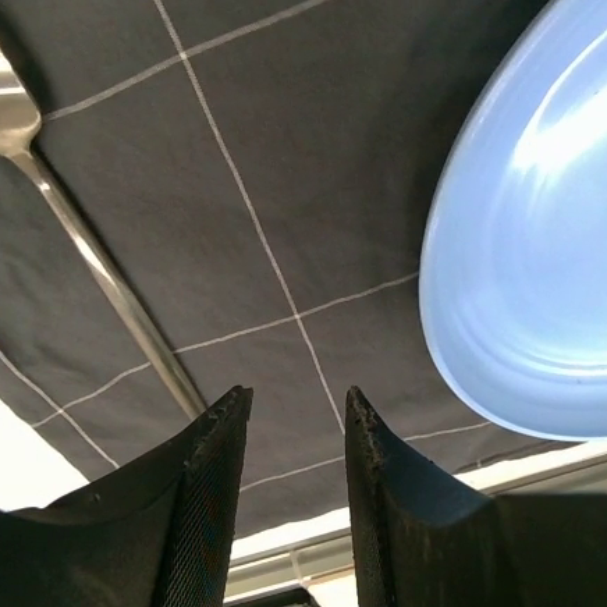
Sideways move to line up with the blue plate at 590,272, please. 4.1 in right, approximately.
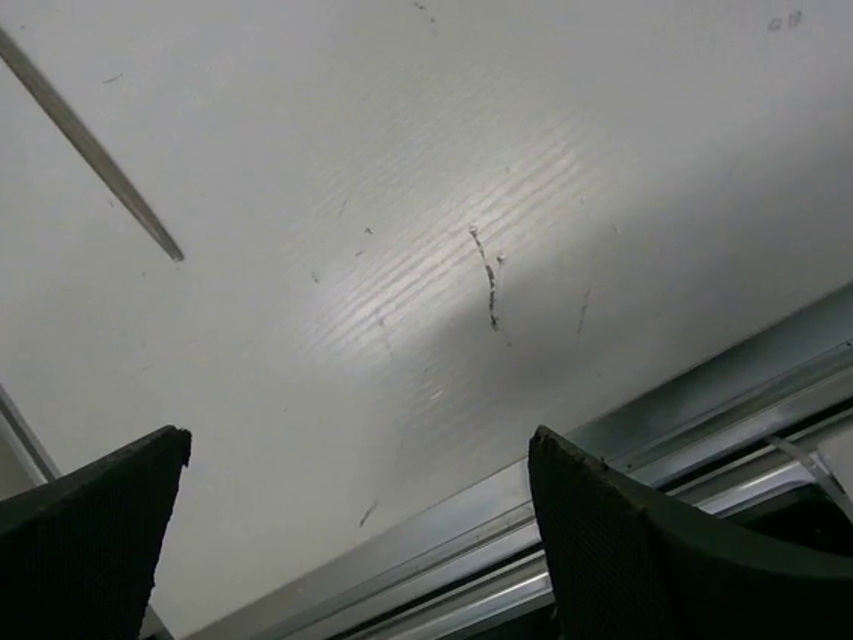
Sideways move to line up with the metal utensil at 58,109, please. 5.7 in left, approximately.
